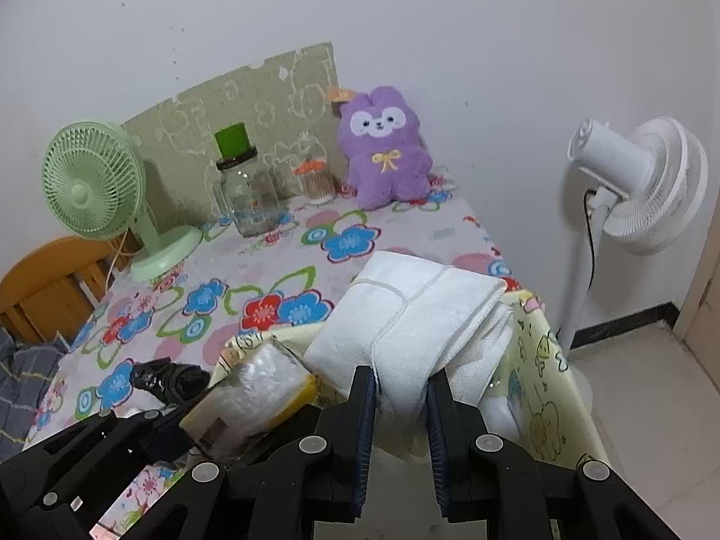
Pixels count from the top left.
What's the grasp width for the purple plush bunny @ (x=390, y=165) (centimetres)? 11.9 cm
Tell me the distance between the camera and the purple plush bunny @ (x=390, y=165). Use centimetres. 51.0 cm
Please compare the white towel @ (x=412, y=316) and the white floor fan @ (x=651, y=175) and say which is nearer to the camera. The white towel
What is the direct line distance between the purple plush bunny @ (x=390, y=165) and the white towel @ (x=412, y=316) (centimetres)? 43.5 cm
